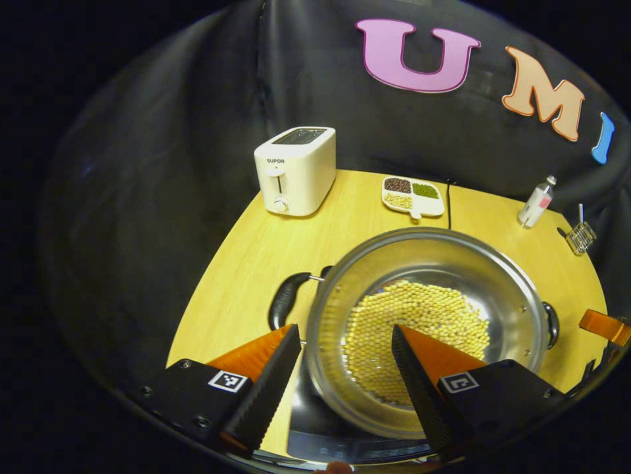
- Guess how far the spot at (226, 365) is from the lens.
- 84 mm
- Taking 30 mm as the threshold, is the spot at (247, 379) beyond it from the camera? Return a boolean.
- true
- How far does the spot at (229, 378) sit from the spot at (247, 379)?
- 8 mm
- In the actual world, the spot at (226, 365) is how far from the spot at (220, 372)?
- 15 mm
